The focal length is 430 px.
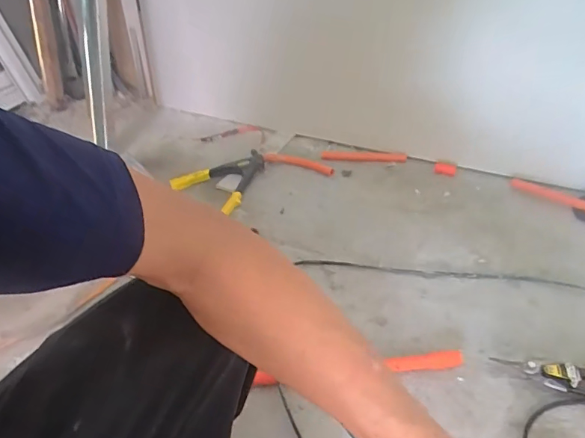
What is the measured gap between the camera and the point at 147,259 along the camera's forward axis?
0.282 m

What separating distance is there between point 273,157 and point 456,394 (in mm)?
816

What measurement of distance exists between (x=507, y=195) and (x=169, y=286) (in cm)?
93.2

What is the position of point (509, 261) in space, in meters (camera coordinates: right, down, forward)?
(0.431, 0.084, 0.855)

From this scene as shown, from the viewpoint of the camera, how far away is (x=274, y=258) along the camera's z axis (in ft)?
0.960

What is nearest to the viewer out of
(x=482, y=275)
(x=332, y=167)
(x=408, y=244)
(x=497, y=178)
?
(x=482, y=275)

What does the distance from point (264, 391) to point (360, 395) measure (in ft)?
1.482

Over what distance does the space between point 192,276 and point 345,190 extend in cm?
88.2

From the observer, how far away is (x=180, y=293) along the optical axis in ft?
0.974

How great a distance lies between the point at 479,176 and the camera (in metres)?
1.102

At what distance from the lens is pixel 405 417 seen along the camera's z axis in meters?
0.268

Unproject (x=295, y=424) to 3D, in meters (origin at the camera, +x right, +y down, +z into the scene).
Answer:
(0.005, 0.310, 0.649)

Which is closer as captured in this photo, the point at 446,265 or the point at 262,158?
the point at 446,265

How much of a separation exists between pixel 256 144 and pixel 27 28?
1247 mm

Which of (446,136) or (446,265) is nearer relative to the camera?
(446,265)

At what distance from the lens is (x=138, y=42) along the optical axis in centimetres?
176.3

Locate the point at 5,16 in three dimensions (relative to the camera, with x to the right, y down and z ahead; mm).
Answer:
(-1202, -851, 1802)

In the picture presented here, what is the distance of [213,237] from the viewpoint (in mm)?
291

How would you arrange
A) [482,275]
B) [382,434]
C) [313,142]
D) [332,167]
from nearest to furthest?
[382,434], [482,275], [332,167], [313,142]

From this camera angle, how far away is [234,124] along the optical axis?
1.501 metres

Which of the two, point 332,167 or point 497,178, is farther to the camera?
point 332,167

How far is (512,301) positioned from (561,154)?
48.3cm

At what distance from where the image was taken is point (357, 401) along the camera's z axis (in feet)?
0.903
